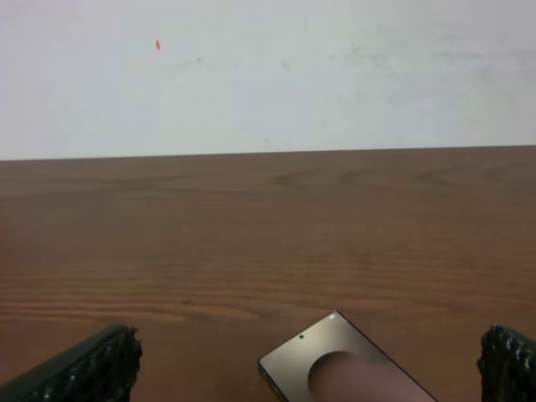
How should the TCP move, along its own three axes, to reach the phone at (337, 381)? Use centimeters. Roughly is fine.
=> right: 2; down: 14; forward: 11
